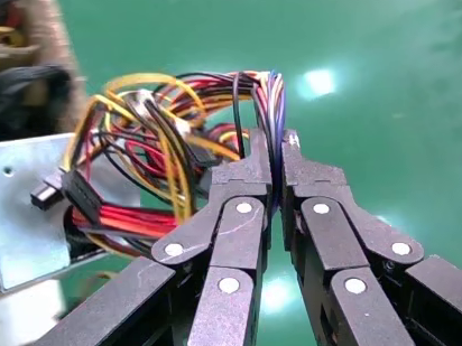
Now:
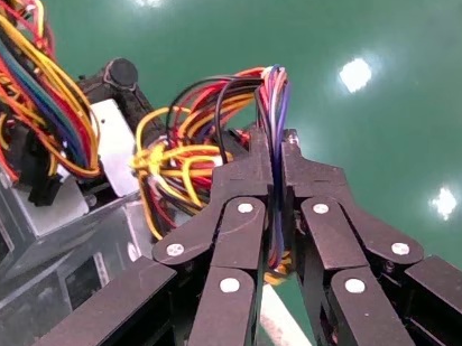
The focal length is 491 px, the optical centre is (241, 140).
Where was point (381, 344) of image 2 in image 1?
on the gripper
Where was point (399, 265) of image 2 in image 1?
on the gripper
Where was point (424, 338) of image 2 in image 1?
on the gripper
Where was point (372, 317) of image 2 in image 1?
on the gripper
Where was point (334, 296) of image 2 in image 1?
on the gripper
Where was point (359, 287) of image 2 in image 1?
on the gripper
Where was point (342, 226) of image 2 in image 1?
on the gripper
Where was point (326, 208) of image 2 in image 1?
on the gripper
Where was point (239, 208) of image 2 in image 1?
on the gripper
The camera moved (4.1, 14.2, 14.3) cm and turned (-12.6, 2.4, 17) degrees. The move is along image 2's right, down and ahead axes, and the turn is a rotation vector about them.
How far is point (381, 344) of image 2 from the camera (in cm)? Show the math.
Match in image 1: it moves with the camera, so can't triangulate
Depth ≈ 7.5 cm
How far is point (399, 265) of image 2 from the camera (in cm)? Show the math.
Match in image 1: it moves with the camera, so can't triangulate
Depth ≈ 9.6 cm
